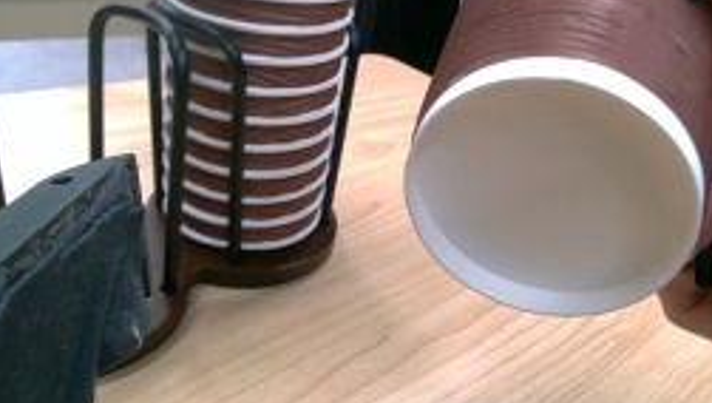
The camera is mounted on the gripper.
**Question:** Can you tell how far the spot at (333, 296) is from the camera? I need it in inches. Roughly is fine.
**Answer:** Estimated at 13 in.

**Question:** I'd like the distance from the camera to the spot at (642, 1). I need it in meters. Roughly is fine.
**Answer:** That's 0.13 m.

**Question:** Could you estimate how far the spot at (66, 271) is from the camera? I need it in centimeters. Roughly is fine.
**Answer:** Roughly 7 cm from the viewpoint.

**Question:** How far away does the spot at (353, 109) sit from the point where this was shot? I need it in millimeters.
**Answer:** The depth is 551 mm.

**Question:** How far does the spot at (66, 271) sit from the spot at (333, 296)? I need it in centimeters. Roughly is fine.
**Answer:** 25 cm or so.

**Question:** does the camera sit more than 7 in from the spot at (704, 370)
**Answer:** yep

